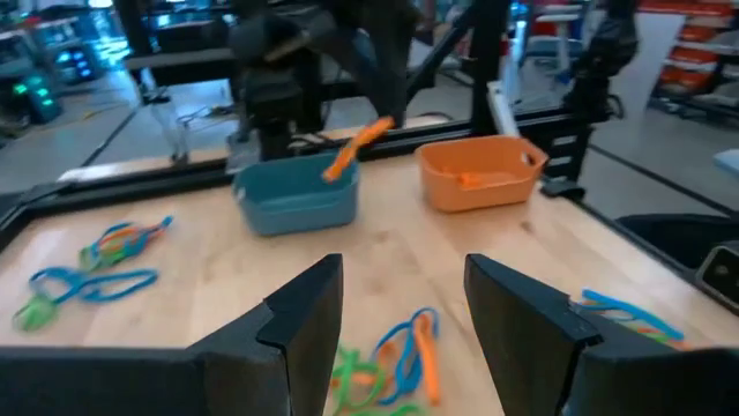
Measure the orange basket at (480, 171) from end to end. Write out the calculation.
Physical span ≈ 15.5 cm
Edges: (422, 180), (544, 163)
Span in pixels = sqrt((544 - 422)^2 + (180 - 163)^2) = 123 px
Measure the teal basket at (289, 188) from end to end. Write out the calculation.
Physical span ≈ 14.0 cm
Edges: (238, 202), (357, 186)
Span in pixels = sqrt((357 - 238)^2 + (202 - 186)^2) = 120 px
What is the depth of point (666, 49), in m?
2.89
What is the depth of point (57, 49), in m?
4.23
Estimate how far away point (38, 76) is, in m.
3.73
